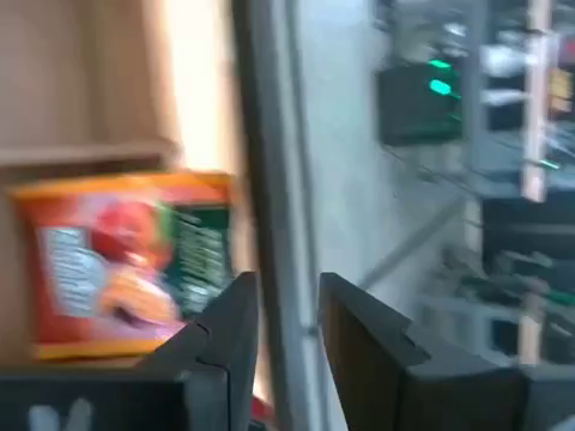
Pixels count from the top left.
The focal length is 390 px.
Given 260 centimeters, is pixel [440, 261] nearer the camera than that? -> no
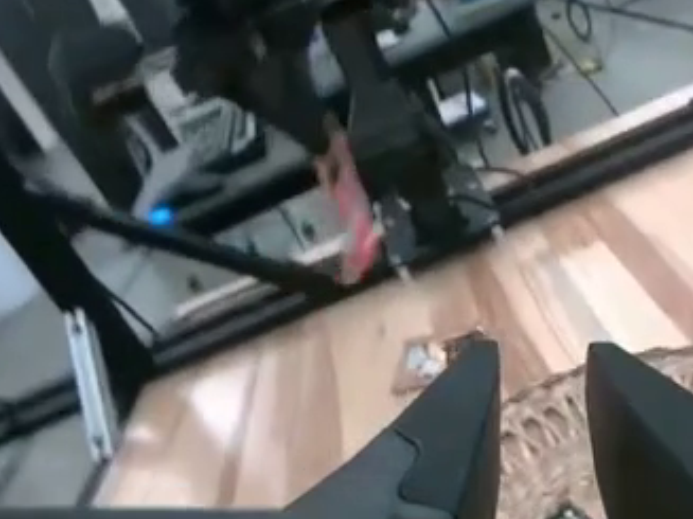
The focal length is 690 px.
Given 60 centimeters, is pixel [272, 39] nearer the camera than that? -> yes
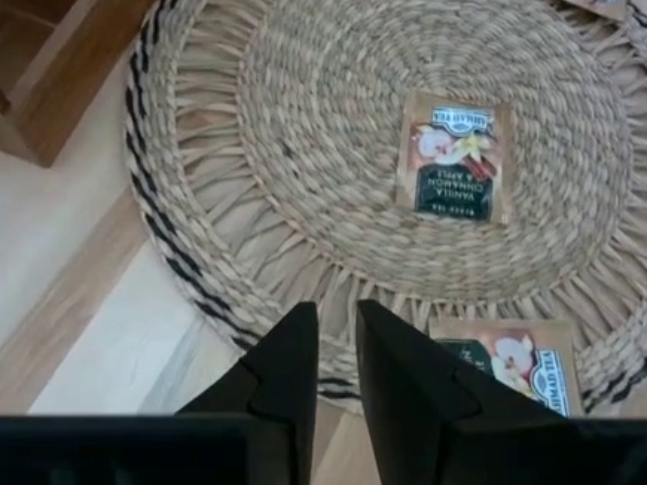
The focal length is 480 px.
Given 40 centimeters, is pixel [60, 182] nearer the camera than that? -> yes
